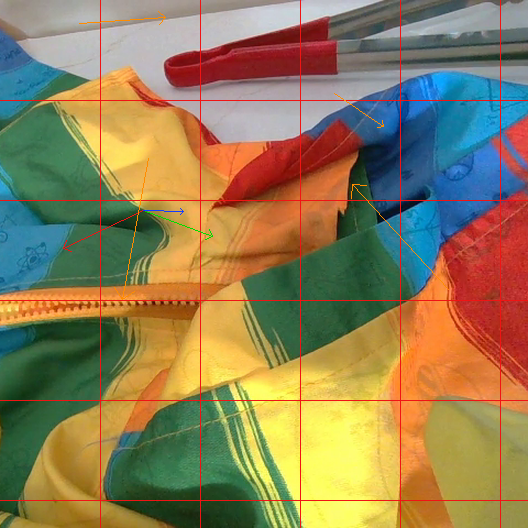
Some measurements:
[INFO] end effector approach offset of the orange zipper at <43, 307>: 3.5 inches
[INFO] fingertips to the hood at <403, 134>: 7.6 inches
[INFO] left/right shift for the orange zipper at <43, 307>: left by 2.9 inches
